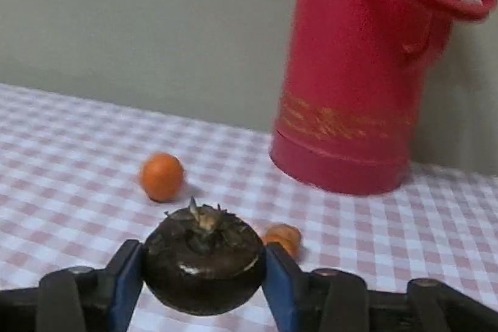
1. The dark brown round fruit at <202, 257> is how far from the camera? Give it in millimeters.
127 mm
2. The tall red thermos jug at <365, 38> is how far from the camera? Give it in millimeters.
370 mm
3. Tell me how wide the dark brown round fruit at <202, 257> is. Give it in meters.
0.034 m
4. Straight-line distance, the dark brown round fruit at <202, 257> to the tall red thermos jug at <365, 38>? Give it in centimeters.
30.6 cm
